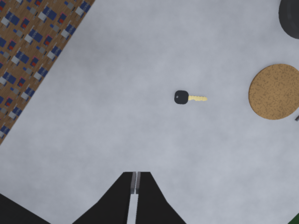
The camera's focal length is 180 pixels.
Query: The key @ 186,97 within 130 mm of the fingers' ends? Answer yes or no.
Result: No
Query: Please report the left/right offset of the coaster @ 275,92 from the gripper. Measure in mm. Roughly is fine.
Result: Right: 221 mm
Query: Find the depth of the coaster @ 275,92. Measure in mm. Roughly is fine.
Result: ~300 mm
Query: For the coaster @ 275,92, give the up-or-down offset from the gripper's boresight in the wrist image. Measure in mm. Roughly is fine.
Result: Up: 30 mm
